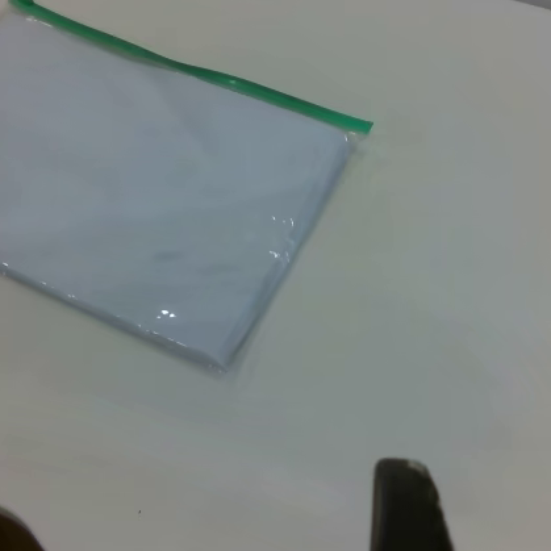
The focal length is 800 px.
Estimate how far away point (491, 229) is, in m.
0.582
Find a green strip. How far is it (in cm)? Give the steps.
Position in the image: (250, 88)
Edge pixels: (10, 1), (369, 132)
Span in pixels = sqrt((369 - 10)**2 + (132 - 1)**2) = 382 px
Real span ~ 31.6 cm
Depth = focal length * real span / span in pixels = 800 * 31.6 / 382 = 66.2 cm
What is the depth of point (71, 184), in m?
0.573
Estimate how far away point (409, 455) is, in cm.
48.6
